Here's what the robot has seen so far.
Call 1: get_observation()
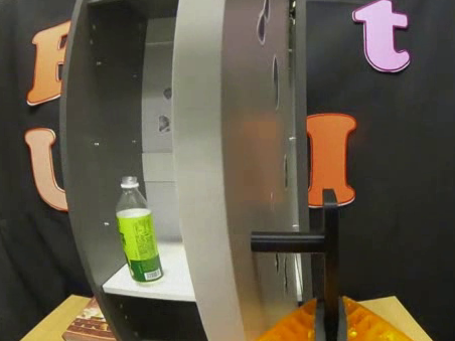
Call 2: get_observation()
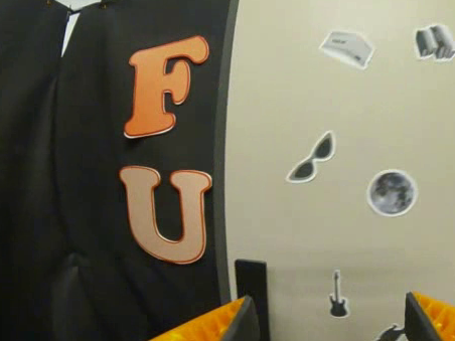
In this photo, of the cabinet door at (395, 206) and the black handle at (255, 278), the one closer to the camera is the cabinet door.
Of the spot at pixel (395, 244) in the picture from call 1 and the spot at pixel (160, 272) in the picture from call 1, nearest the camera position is the spot at pixel (160, 272) in the picture from call 1.
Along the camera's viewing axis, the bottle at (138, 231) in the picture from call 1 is 0.200 metres out.
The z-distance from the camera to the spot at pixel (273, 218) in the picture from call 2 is 0.273 metres.
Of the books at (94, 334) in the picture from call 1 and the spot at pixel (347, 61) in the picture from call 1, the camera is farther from the spot at pixel (347, 61) in the picture from call 1.
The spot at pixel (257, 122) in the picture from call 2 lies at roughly 0.277 metres from the camera.
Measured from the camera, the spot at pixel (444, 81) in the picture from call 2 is 0.210 metres away.
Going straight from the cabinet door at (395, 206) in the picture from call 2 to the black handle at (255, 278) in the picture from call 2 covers 0.146 metres.
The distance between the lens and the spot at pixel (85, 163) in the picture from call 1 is 0.206 metres.
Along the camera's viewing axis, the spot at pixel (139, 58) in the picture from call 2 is 0.888 metres out.
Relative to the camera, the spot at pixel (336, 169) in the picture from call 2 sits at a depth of 0.249 metres.
